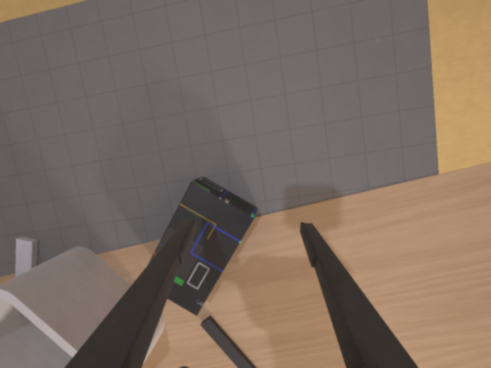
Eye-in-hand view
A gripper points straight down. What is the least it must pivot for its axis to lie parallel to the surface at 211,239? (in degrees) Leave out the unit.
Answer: 90
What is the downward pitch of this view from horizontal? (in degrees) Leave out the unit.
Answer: 80
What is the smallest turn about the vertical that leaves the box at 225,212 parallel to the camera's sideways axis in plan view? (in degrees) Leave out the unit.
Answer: 61
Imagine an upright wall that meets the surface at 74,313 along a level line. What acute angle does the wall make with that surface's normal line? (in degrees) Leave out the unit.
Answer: 90
